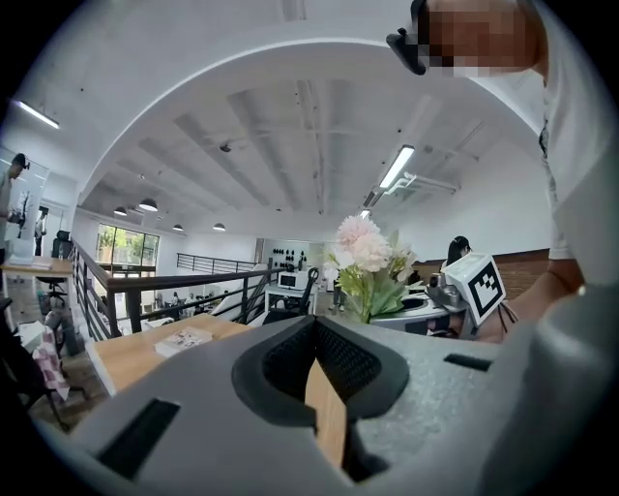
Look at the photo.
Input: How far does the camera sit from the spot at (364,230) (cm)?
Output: 18.6
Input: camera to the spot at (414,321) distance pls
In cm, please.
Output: 15.3
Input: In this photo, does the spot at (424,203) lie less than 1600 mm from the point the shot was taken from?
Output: No.
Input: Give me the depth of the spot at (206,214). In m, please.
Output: 6.198
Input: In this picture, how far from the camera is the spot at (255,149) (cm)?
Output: 273.9
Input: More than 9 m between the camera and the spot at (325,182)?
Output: No.
